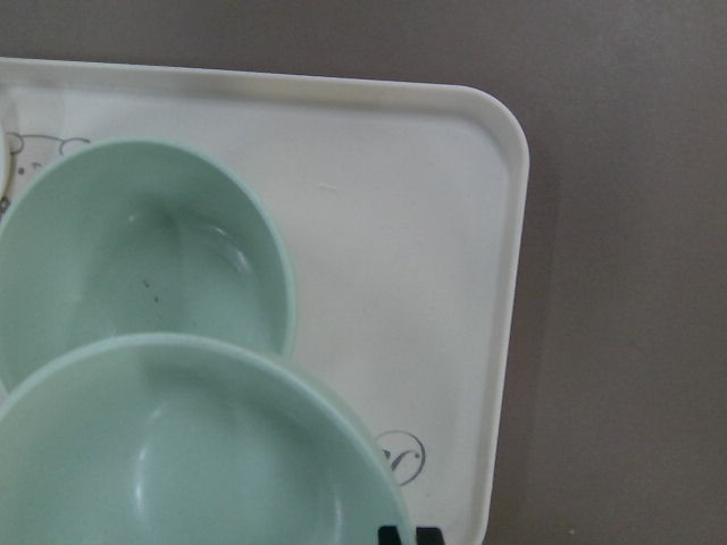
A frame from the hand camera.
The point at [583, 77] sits 235 mm from the camera.
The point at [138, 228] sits 248 mm from the camera.
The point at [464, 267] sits 240 mm from the camera.
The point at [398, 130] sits 247 mm from the camera.
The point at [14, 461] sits 175 mm from the camera.
